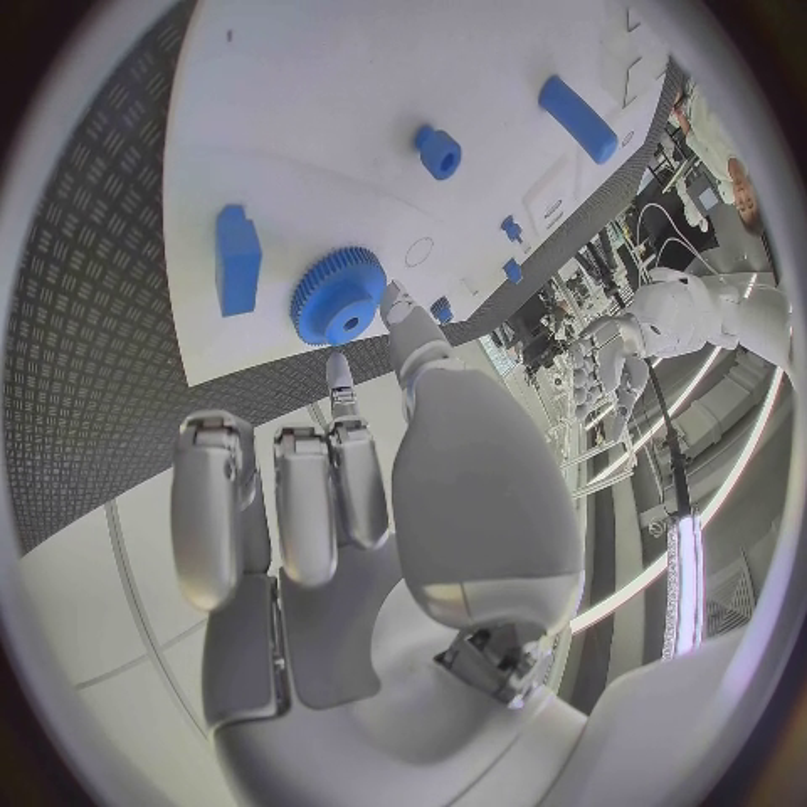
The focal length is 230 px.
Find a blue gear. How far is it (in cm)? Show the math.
Location: (337, 298)
Edge pixels: (300, 337), (377, 259)
Size in the image = sqrt((377 - 300)^2 + (337 - 259)^2) = 110 px
Physical size ≈ 5.7 cm
Depth = focal length * physical size / size in the image = 230 * 5.7 / 110 = 11.9 cm
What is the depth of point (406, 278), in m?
0.169
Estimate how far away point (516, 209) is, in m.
0.161
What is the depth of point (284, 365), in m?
0.174
